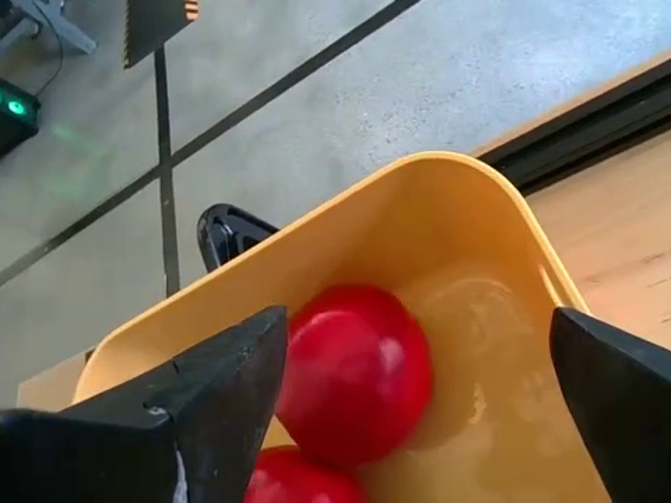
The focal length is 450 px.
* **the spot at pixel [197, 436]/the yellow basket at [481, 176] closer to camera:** the spot at pixel [197, 436]
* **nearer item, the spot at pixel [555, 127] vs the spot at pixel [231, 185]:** the spot at pixel [555, 127]
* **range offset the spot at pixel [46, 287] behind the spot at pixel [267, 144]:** 56 cm
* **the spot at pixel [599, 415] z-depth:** 8 cm
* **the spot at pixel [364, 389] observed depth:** 17 cm
